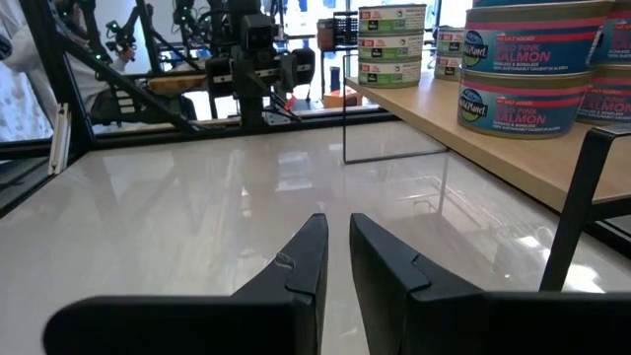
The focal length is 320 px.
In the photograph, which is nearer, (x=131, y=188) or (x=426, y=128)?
(x=426, y=128)

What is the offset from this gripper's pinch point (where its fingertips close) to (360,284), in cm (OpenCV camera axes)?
(0.3, 1.2, -1.8)

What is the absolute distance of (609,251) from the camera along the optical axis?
1.077 feet

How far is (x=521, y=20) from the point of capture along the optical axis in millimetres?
197

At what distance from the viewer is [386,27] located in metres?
0.388

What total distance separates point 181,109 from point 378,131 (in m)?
0.439

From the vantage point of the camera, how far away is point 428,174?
515 millimetres

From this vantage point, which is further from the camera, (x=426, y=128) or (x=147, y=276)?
(x=147, y=276)

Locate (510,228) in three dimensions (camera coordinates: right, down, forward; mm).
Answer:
(231, 59, 374)

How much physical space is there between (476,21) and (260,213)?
1.047 feet

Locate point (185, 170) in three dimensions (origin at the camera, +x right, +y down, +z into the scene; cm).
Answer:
(-22.8, -1.3, 57.4)

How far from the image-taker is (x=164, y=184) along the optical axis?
523 mm

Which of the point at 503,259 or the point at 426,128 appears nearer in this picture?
the point at 426,128

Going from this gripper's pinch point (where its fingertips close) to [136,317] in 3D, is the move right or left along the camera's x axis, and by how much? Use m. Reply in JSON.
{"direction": "left", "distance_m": 0.030}

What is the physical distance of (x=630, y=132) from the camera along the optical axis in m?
0.134

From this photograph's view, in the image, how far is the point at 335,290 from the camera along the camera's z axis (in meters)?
0.302

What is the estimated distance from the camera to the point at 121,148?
70.1cm

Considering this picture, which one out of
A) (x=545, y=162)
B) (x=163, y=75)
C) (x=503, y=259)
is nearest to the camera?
(x=545, y=162)

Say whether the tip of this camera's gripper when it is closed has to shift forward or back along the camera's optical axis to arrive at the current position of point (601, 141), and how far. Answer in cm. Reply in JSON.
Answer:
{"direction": "forward", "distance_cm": 2.8}

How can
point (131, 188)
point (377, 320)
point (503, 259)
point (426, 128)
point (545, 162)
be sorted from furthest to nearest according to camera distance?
point (131, 188)
point (503, 259)
point (426, 128)
point (545, 162)
point (377, 320)

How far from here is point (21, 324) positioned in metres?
0.281

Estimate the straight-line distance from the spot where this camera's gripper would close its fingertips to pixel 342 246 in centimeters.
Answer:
25.9

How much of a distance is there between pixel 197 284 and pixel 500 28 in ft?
1.081

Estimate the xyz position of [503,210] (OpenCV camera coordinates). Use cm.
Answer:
(24.2, 4.2, 40.7)

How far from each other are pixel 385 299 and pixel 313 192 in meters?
0.403

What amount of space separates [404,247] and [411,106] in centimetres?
26.1

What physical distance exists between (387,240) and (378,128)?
2.223 ft
